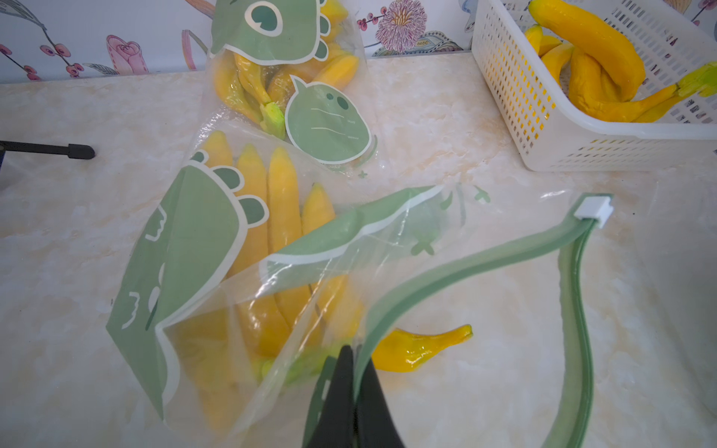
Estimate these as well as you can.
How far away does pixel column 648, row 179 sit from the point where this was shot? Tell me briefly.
About 338 mm.
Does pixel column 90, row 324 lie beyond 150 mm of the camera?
Yes
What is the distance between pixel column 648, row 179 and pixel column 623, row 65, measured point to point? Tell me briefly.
Around 149 mm.
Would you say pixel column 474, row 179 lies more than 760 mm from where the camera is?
No
